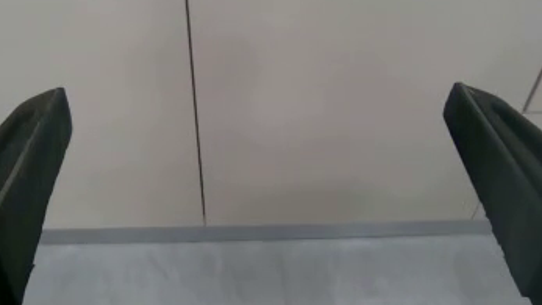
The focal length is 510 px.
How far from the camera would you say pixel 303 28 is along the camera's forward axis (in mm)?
513

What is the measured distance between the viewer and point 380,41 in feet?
1.753

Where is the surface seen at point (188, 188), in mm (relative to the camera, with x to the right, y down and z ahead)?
(-113, 48, 660)

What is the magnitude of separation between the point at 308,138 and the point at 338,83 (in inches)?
3.37

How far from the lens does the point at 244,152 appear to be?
0.627 metres

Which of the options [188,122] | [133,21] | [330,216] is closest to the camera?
[133,21]

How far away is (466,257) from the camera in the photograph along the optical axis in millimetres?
824

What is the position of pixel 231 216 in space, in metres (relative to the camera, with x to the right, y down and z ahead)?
(-0.058, 0.091, 0.711)

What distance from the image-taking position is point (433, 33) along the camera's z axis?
1.753ft

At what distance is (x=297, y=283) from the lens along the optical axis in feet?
2.534

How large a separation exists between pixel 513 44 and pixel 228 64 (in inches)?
12.12

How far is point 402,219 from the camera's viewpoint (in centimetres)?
74.8

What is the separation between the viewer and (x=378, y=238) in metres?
0.826

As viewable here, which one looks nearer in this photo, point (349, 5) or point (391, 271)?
point (349, 5)

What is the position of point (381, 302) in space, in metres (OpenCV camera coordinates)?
(0.159, 0.220, 0.761)

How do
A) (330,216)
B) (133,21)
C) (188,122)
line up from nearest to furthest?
(133,21)
(188,122)
(330,216)

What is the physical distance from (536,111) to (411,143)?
152mm

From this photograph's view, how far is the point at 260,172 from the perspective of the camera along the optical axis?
0.656m

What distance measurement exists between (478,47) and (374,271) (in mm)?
388

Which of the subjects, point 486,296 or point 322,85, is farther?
point 486,296

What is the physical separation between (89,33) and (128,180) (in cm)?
21.8

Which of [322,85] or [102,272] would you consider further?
[102,272]

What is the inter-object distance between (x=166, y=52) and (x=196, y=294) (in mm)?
395
